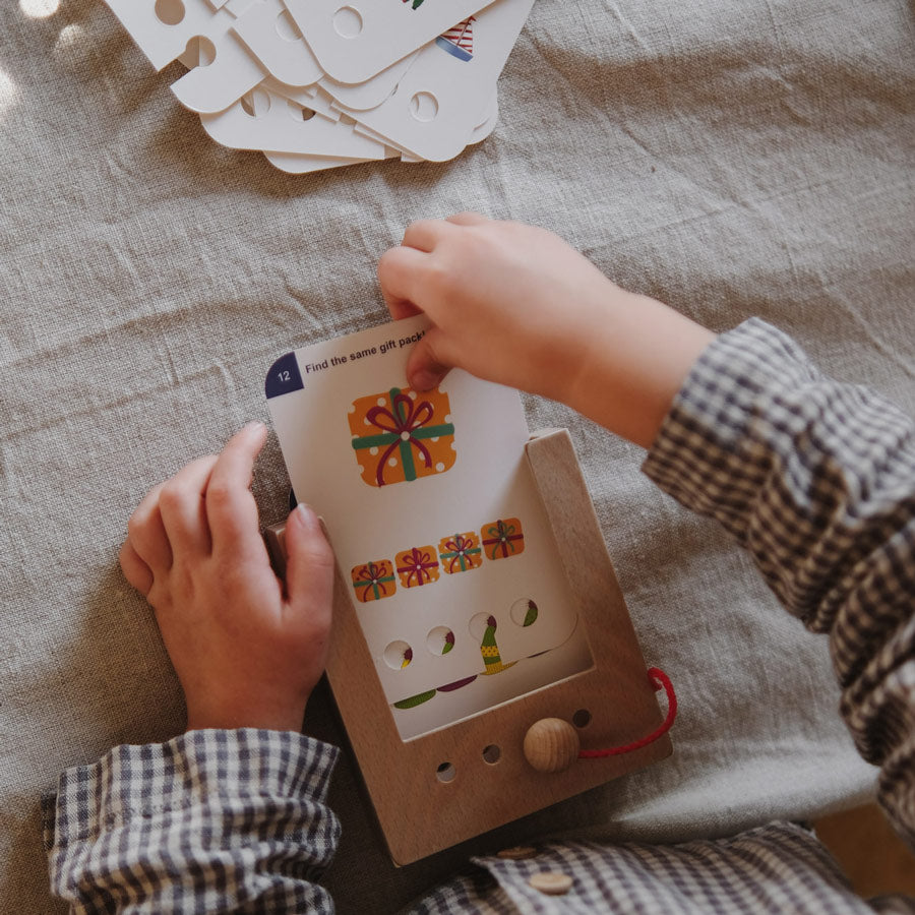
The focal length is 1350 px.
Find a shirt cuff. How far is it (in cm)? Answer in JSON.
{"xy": [187, 779], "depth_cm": 51.7}
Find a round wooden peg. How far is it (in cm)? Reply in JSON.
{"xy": [551, 744], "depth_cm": 52.9}
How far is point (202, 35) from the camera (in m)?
0.541
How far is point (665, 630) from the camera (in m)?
0.580
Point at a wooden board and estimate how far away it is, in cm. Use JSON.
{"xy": [507, 723], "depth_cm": 53.8}
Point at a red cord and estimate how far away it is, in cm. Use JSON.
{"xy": [655, 734], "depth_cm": 54.5}
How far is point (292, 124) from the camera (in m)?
0.553
